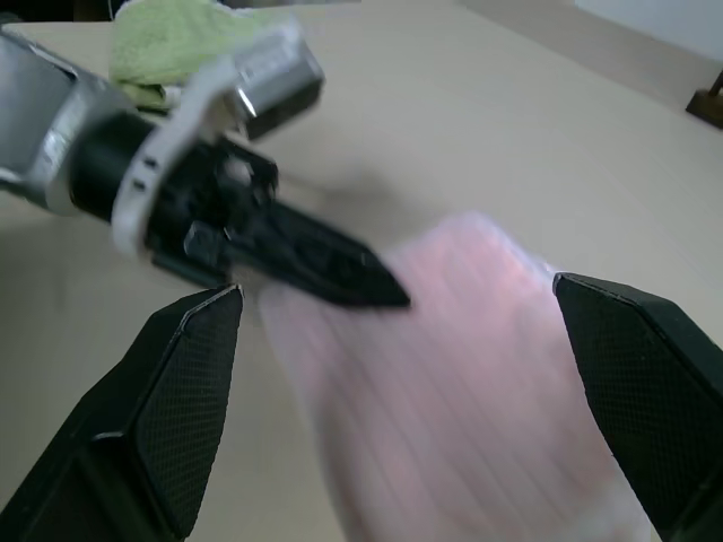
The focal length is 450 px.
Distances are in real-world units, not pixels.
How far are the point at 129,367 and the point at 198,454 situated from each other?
2.0cm

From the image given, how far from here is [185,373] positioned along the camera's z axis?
7.0 cm

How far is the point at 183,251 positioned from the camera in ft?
0.627

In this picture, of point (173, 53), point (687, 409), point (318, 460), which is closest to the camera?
point (687, 409)

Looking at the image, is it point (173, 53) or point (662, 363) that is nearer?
point (662, 363)

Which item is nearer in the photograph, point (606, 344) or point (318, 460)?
point (606, 344)

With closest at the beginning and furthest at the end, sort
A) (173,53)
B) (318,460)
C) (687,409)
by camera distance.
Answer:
(687,409)
(318,460)
(173,53)

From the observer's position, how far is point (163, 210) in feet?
0.602

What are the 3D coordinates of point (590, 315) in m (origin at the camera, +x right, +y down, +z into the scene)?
(0.047, 0.009, 0.088)

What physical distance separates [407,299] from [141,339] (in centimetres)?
15.7

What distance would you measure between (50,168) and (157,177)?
0.154 ft

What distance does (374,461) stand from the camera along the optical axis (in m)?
0.165

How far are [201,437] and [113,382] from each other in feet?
0.067

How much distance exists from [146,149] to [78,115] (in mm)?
34

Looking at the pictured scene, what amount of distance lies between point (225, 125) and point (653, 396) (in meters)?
0.195

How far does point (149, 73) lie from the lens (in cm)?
37.0

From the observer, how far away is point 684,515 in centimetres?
6.3

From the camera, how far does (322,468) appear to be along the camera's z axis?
0.161 m

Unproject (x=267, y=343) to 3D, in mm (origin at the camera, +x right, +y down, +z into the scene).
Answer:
(-41, 34, 208)

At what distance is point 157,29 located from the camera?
15.74 inches

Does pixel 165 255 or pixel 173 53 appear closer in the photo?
pixel 165 255

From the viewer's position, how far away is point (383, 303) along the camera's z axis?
21.0 centimetres

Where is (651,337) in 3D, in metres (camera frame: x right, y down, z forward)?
(0.046, 0.010, 0.069)
